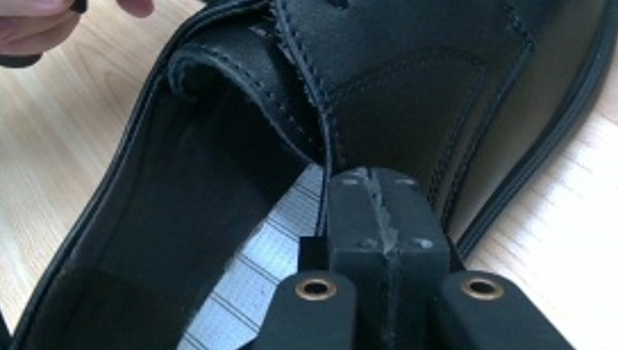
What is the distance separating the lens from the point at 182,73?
124mm

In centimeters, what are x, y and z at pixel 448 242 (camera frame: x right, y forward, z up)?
(2.5, 8.7, -1.2)

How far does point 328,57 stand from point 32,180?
26.0cm

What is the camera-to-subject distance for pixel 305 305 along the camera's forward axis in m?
0.069

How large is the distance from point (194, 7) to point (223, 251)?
16.4cm

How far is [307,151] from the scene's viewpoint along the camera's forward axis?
0.109 meters

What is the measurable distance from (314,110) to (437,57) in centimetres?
3.5

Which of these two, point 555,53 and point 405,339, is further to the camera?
point 555,53

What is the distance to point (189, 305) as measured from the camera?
7.70 inches

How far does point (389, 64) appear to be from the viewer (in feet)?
0.357

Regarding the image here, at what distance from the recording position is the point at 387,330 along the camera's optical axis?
0.081 metres

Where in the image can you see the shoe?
(416, 37)

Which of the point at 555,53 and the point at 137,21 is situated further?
the point at 137,21

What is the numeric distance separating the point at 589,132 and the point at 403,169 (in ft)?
0.296

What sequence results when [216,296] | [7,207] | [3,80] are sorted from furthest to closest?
1. [3,80]
2. [7,207]
3. [216,296]

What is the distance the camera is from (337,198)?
95mm

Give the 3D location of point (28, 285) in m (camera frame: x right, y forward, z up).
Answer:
(-0.148, 0.264, -0.058)

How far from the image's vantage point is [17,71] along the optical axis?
1.175ft
